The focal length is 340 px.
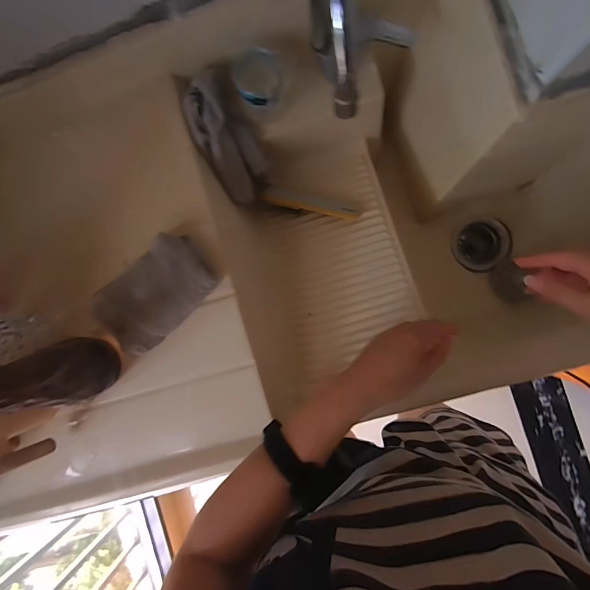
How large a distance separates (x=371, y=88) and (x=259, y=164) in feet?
0.67

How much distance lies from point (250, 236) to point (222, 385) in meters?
0.23

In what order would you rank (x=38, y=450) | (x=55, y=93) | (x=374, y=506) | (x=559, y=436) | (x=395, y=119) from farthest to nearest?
(x=559, y=436), (x=395, y=119), (x=55, y=93), (x=38, y=450), (x=374, y=506)

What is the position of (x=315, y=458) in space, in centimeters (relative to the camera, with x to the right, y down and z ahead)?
(1.9, 15.7, 32.8)

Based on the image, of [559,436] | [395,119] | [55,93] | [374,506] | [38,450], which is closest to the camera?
[374,506]

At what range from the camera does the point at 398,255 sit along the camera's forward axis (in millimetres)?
540

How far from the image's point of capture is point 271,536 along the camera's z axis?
0.31 meters

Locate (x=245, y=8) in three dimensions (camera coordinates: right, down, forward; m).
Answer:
(-0.062, -0.358, 0.428)

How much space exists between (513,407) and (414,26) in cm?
125.8

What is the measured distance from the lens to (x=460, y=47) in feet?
1.46

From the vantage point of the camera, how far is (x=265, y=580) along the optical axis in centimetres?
26.6

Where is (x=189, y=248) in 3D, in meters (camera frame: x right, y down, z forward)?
(-0.141, -0.062, 0.455)

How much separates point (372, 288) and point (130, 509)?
4.531 ft

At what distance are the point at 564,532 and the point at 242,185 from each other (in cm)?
60.1

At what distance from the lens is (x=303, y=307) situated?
21.24 inches

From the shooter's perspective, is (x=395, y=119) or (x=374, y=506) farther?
(x=395, y=119)

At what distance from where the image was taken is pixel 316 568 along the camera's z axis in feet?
0.88

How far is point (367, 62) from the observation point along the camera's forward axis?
490 millimetres

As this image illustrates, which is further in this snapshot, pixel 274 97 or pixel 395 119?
pixel 395 119

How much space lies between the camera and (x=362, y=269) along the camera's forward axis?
54.7cm

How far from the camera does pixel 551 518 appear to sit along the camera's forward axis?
1.312 ft

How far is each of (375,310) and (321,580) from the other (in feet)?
1.14
